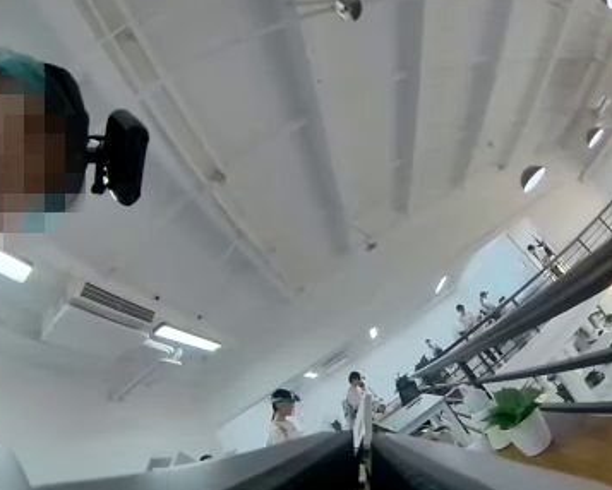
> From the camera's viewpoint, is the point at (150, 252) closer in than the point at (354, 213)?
Yes
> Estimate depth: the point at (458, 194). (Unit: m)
From the lens, the point at (458, 194) is about 4.8 metres away.
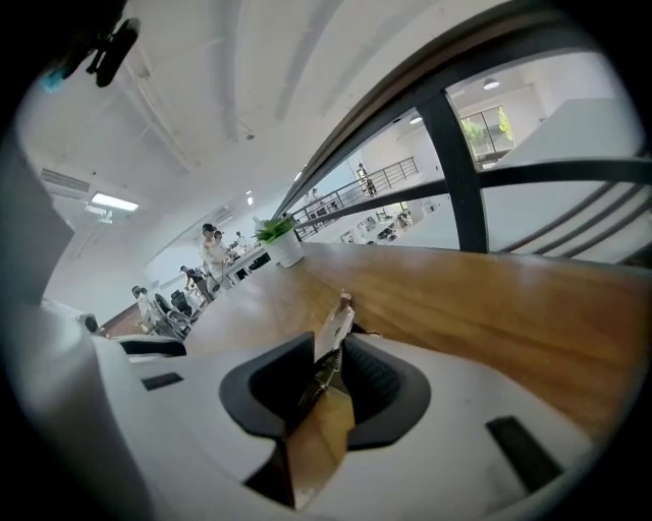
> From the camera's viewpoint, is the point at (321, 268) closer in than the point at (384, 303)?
No
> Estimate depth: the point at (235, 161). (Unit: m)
From the lens, the point at (235, 161) is about 3.3 metres away.
